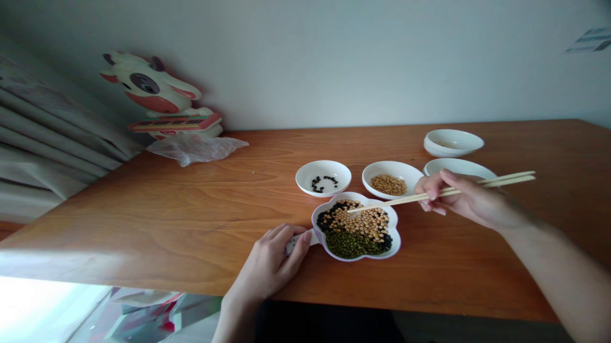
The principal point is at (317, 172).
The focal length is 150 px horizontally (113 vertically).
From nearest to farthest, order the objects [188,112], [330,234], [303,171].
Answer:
[330,234] < [303,171] < [188,112]

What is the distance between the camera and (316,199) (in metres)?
0.34

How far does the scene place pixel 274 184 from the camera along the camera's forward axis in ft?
1.23

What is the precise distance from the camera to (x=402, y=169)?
315 millimetres

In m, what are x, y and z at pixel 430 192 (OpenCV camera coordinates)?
(0.142, 0.034, 0.186)

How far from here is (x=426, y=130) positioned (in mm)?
523

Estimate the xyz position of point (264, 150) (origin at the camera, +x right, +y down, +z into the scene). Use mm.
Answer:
(-170, -95, 483)

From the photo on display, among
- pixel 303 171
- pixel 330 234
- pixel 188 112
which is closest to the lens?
pixel 330 234

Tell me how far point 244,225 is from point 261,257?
4.73 inches

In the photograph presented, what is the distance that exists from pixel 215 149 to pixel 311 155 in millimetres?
303

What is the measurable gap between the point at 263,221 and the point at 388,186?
0.924ft

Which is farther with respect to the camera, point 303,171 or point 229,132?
point 229,132

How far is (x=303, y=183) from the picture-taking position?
0.34 metres

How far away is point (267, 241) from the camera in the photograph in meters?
0.22

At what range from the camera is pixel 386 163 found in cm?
31.3

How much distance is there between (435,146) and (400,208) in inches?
9.63

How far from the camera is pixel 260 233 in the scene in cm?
28.2

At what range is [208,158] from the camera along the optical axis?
18.28 inches

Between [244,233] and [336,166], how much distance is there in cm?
25.5

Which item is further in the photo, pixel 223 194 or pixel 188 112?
pixel 188 112

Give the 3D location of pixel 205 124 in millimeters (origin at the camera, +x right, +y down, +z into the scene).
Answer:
(-356, -203, 472)

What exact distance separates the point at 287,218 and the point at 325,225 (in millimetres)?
82
